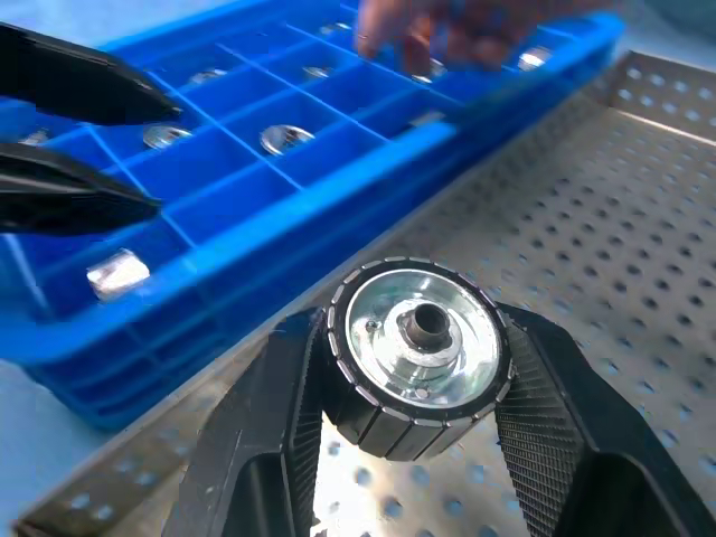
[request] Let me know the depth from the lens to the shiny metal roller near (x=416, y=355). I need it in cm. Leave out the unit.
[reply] 8.1
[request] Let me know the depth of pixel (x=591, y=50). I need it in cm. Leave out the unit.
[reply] 27.1
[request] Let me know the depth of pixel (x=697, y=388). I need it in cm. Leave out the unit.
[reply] 17.8
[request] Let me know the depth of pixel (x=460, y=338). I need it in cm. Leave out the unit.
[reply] 8.5
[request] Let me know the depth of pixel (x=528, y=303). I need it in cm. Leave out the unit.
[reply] 21.1
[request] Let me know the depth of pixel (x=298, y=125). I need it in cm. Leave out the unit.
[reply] 28.4
